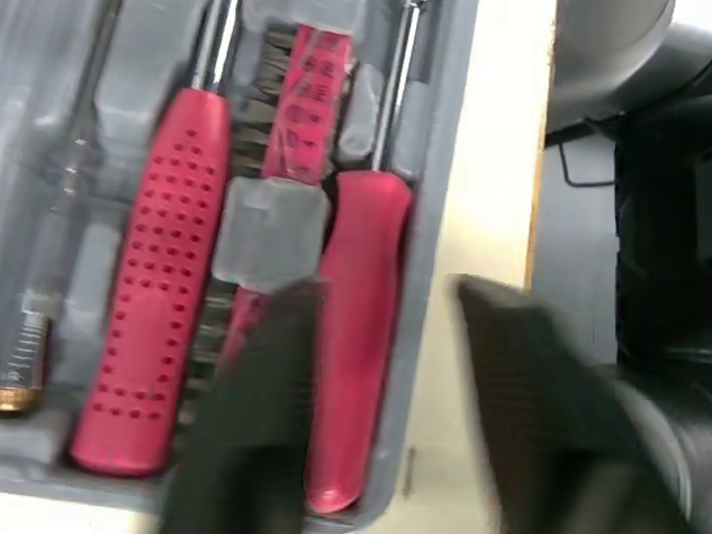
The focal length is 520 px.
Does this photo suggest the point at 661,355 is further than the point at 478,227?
Yes

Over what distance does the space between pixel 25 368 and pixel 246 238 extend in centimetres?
6.3

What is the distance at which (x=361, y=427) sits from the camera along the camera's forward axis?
0.132 meters

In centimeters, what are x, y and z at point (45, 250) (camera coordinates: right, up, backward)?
(-8.0, 0.4, -13.0)

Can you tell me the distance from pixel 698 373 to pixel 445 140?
0.191 m

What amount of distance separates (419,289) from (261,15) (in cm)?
9.3

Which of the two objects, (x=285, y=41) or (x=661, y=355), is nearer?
(x=285, y=41)

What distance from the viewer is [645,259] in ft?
0.889

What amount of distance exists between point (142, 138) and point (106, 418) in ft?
0.241

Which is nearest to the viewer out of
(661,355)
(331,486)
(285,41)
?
(331,486)

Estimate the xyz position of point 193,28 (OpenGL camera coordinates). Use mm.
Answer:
(-46, 68, -143)

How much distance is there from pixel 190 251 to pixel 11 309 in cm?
4.6

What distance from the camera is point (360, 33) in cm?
15.4

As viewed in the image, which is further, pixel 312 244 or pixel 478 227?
pixel 478 227

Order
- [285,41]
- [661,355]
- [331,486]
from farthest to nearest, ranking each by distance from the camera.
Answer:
[661,355] → [285,41] → [331,486]

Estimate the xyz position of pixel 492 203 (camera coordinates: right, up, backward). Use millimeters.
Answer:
(46, 21, -172)

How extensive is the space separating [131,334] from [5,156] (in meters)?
0.054

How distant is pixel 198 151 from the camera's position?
0.138 metres

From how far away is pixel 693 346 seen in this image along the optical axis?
0.795 feet

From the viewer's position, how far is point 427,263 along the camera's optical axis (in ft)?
0.488

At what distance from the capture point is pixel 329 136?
5.74 inches

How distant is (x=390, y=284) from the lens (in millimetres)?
142

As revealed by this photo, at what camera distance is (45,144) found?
131mm
